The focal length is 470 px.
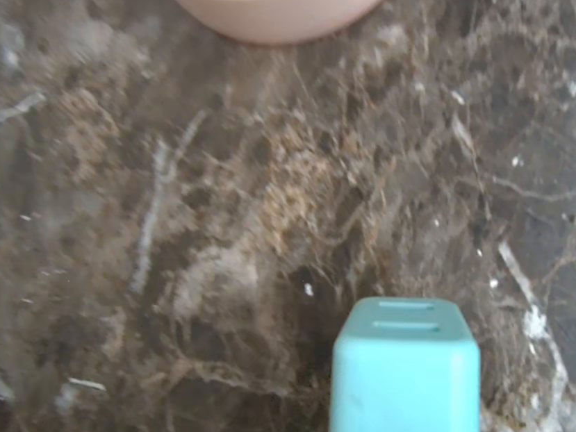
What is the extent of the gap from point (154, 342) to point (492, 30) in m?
0.145

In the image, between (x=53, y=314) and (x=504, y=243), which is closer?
(x=504, y=243)

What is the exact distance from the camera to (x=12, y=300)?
188 millimetres

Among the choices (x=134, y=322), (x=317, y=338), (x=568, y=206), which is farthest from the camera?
(x=134, y=322)

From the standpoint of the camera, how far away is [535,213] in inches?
5.08

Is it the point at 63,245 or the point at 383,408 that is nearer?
the point at 383,408

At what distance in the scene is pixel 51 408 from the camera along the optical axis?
179 millimetres

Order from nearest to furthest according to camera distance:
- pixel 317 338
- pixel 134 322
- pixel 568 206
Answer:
pixel 568 206
pixel 317 338
pixel 134 322

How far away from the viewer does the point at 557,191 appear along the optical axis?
127 mm

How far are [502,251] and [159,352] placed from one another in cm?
11.5

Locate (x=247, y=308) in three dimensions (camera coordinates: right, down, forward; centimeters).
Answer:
(-1.1, 2.8, 15.9)

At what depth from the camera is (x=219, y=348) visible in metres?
0.161

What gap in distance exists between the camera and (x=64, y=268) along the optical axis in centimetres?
18.2

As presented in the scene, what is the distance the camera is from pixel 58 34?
0.191m

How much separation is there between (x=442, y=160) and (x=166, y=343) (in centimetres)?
10.5

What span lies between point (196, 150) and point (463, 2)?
0.100 metres

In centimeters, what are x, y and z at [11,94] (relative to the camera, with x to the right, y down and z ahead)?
(-9.5, -4.1, 19.5)

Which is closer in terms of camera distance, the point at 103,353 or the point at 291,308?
the point at 291,308

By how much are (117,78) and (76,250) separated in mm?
57

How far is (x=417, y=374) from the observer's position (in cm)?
7.6

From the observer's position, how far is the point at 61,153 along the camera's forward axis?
18.6 centimetres

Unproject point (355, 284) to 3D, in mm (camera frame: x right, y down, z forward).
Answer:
(22, 20, 147)

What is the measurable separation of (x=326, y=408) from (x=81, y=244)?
9.8 centimetres
